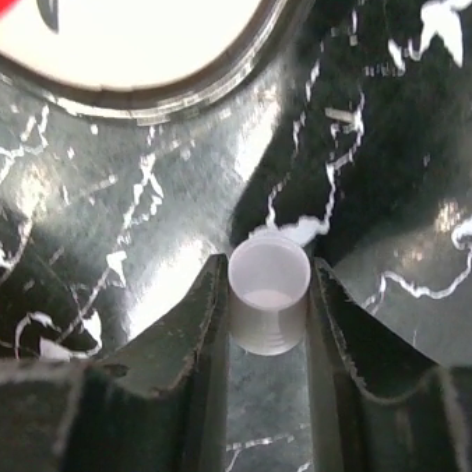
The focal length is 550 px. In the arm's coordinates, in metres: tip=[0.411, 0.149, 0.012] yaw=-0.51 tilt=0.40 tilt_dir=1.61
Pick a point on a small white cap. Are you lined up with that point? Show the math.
Small white cap: pixel (268, 268)
Spot straight below the gripper: (269, 268)
Gap right in the picture: about 0.003 m
Gap up in the picture: about 0.012 m
Picture right, in the arm's axes = (cos(yaw), sin(yaw)) = (cos(-0.51), sin(-0.51)) = (0.873, -0.488)
Picture up, in the arm's axes = (-sin(yaw), cos(yaw)) = (0.488, 0.873)
Move = gap right * picture right + gap up * picture up = 0.003 * (0.873, -0.488) + 0.012 * (0.488, 0.873) = (0.008, 0.009) m
Goal = tip + move = (0.411, 0.149) + (0.008, 0.009) = (0.419, 0.158) m
Distance to move = sqrt(0.008^2 + 0.009^2) = 0.012 m
Lined up (within 0.02 m)? 0.012 < 0.02, so yes
